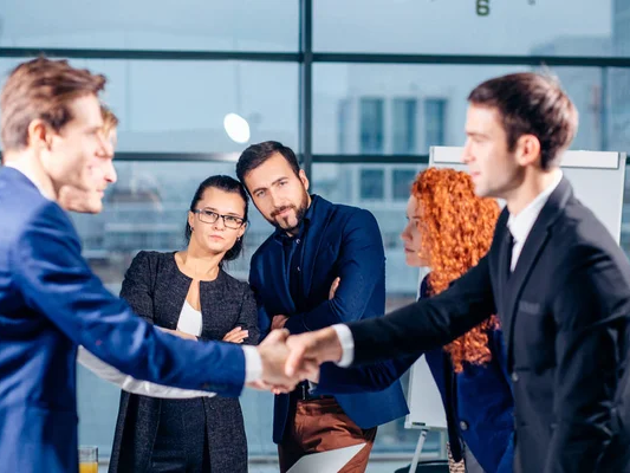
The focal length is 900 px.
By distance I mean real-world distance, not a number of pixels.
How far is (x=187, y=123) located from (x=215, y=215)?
3110 mm

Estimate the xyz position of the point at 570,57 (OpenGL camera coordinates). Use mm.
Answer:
(1766, 1238, -6211)

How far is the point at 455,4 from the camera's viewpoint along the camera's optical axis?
21.6 ft

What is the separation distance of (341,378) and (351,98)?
4.49m

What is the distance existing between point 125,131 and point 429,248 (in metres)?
4.07

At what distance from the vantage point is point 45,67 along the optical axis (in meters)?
1.82

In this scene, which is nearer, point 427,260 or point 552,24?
point 427,260

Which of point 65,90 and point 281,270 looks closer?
point 65,90

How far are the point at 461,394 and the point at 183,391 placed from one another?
2.37ft

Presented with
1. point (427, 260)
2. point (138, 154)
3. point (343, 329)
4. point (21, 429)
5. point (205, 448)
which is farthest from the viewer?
point (138, 154)

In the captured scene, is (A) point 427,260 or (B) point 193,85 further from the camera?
(B) point 193,85

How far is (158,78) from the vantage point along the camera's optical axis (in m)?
6.18

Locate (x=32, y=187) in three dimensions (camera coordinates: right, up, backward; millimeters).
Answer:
(-551, 96, -1748)

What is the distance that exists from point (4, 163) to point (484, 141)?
38.9 inches

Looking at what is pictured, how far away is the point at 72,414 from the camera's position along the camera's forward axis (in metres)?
1.77

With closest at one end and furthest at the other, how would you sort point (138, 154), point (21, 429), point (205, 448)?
point (21, 429)
point (205, 448)
point (138, 154)

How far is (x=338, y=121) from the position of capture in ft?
20.8

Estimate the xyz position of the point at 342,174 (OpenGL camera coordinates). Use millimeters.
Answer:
(193, 440, -6364)

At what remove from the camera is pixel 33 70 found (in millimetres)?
1811

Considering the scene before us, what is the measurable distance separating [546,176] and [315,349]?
0.71 m

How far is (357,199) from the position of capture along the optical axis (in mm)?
6450

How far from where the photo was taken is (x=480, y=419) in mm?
2309

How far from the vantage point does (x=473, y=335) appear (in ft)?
7.53
